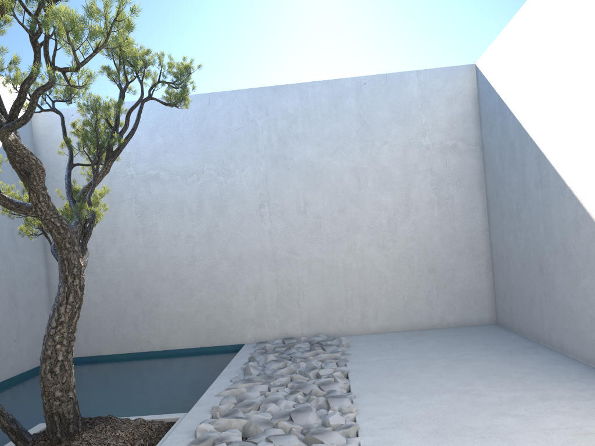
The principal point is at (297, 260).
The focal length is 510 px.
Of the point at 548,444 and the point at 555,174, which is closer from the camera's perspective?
the point at 548,444

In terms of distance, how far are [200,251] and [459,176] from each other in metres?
2.89

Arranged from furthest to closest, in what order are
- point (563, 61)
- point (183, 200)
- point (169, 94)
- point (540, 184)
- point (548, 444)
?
point (183, 200) > point (540, 184) > point (563, 61) > point (169, 94) > point (548, 444)

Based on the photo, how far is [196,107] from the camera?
558 cm

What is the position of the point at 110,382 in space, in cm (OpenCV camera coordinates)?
(-166, 108, 454)

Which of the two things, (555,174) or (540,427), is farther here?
(555,174)

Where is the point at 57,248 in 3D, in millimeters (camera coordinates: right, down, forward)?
(-1289, -61, 2758)

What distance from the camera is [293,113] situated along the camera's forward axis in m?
5.52

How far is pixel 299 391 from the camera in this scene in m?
3.50

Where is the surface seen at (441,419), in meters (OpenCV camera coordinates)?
(0.77, 0.86, 2.76)

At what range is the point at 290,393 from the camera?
3.55 metres

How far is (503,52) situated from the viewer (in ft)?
15.1

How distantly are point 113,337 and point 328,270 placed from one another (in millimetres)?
2493

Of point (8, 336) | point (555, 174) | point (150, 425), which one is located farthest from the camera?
point (8, 336)

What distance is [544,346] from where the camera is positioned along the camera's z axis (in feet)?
13.9

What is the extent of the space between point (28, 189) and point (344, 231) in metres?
3.45

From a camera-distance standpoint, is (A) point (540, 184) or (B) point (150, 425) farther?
(A) point (540, 184)

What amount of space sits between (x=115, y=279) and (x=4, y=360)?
4.40ft

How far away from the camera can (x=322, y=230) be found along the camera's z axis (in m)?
5.54

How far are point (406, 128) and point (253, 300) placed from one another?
247cm

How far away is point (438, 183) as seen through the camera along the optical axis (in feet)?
17.9

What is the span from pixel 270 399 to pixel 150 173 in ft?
10.8

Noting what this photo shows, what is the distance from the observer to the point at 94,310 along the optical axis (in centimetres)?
570
